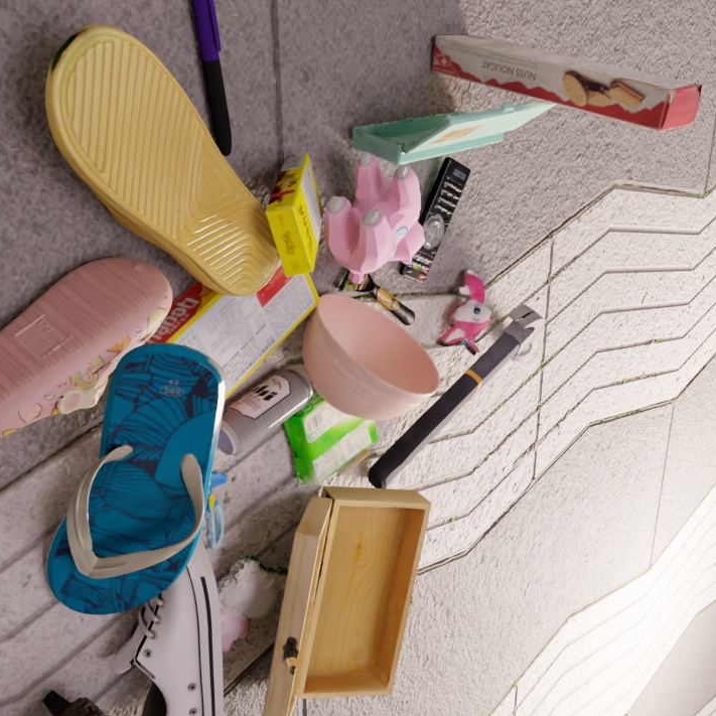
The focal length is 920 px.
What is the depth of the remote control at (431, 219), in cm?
104.7
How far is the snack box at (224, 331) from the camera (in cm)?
84.2
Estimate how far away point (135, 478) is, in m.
0.708
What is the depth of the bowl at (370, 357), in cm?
94.0
